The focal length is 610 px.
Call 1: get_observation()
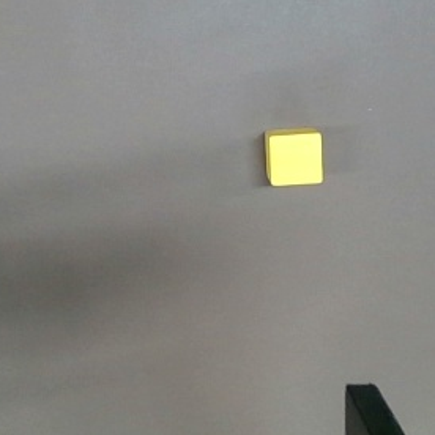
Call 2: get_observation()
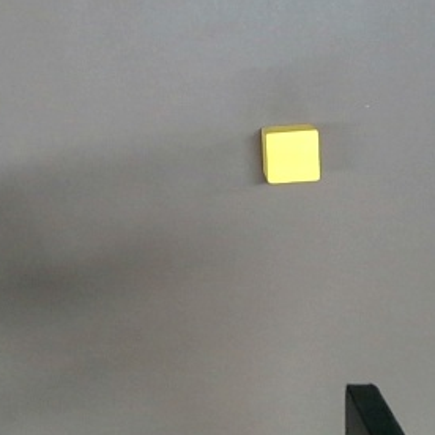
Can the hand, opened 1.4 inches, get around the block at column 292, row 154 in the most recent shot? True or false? False
